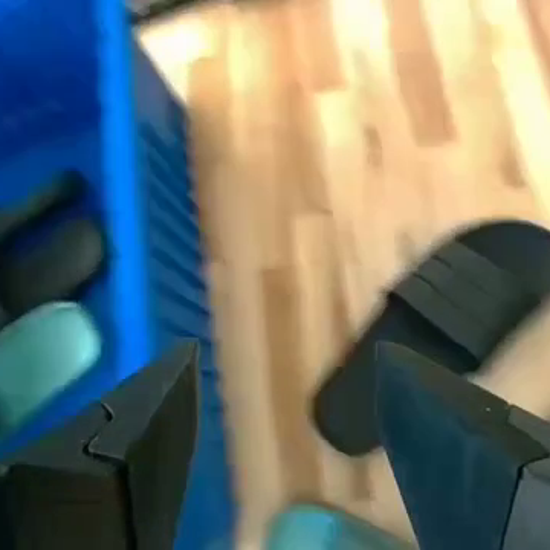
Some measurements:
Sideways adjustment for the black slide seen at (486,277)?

17.8 cm right, more or less.

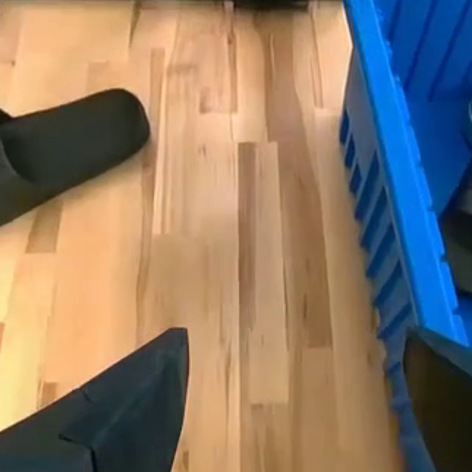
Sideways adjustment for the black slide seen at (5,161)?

24.5 cm left, more or less.

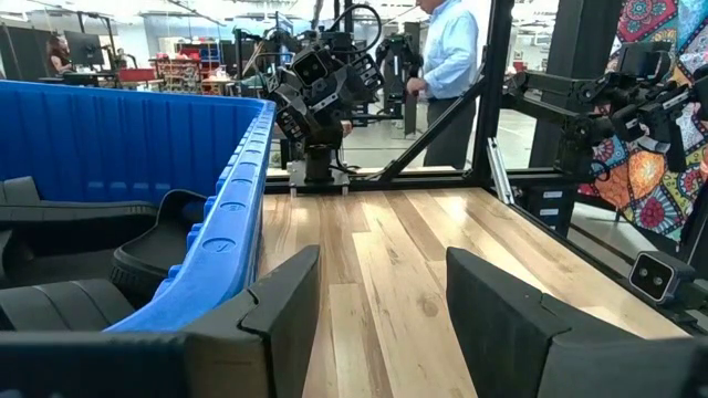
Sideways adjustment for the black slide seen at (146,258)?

20.1 cm left, more or less.

